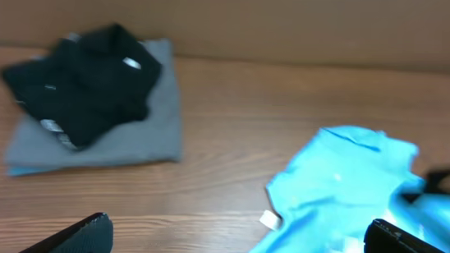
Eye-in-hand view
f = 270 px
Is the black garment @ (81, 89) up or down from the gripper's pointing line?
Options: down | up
down
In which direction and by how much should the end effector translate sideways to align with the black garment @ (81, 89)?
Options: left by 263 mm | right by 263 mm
left by 263 mm
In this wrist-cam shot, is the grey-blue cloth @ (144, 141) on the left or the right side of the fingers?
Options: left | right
left
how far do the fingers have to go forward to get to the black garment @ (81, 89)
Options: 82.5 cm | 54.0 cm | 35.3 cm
35.3 cm
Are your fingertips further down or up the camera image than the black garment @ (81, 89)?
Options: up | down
down
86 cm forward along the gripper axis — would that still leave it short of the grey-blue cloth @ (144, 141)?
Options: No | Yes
No
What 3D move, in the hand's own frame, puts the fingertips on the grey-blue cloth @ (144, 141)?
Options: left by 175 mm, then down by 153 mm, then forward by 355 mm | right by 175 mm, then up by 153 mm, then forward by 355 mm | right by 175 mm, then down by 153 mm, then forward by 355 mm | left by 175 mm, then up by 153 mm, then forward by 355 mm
left by 175 mm, then down by 153 mm, then forward by 355 mm
